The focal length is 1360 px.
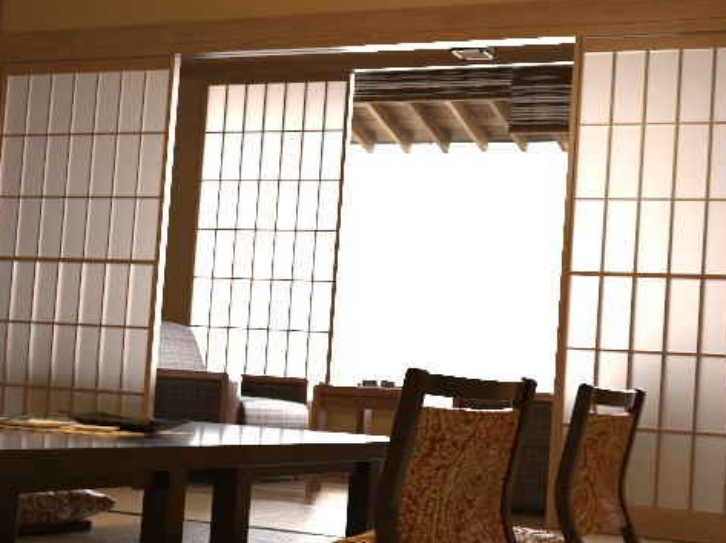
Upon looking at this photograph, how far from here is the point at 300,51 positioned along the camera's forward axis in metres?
6.00

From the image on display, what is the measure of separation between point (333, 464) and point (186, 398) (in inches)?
108

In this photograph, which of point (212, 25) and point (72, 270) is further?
point (72, 270)

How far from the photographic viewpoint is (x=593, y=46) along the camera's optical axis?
5363mm

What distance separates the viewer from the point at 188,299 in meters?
8.10

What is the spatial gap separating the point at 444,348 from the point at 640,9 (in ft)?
29.2

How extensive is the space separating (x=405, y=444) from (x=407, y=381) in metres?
0.11

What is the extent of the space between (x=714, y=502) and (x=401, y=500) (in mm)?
5883

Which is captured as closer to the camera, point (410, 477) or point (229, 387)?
point (410, 477)

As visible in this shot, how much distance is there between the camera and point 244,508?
11.0 feet

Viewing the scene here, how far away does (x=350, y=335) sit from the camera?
1448 centimetres

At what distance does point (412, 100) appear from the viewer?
7639 millimetres

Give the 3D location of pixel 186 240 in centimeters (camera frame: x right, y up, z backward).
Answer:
(-104, 18, -816)

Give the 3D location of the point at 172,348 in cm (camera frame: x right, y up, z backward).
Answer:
(-97, -40, -706)

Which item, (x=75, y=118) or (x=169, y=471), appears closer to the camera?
(x=169, y=471)

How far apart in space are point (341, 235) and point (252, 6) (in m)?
1.92

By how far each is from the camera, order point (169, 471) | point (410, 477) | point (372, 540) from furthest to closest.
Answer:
point (372, 540) > point (169, 471) > point (410, 477)

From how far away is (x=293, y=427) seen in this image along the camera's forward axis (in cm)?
683

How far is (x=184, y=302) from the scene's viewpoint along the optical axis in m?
8.12

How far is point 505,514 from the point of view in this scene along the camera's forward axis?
2.70m

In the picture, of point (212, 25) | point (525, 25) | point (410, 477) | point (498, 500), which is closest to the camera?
point (410, 477)

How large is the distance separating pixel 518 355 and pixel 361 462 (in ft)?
32.0

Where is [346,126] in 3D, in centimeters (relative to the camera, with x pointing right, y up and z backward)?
(-9, 82, -774)
